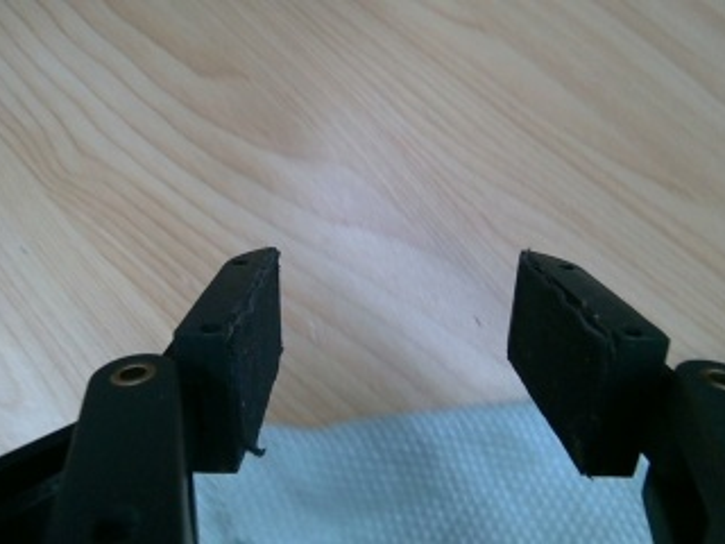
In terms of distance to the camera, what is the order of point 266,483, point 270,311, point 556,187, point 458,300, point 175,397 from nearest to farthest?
point 175,397
point 270,311
point 266,483
point 458,300
point 556,187

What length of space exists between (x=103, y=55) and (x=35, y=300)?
0.099m

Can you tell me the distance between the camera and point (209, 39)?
198mm

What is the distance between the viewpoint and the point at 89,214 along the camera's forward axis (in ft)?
0.549

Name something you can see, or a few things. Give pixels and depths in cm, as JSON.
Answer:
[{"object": "cloth", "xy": [388, 488], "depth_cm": 14.2}]

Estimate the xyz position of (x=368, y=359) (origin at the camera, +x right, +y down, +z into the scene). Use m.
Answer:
(0.002, 0.029, 0.163)

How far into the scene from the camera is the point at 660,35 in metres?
0.231

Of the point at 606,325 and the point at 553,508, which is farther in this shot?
the point at 553,508

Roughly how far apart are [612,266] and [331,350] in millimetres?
111

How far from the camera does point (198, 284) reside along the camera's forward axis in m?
0.164

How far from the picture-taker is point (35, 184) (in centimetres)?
16.8

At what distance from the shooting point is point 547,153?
20.0 cm

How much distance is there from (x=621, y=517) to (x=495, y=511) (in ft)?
0.129

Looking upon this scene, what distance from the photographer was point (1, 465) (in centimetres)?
6.4

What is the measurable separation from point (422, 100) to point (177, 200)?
4.10 inches

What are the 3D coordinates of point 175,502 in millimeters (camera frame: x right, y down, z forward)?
(-19, 24, 51)

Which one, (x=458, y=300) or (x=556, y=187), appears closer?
(x=458, y=300)

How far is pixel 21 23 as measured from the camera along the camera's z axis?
18.9 cm
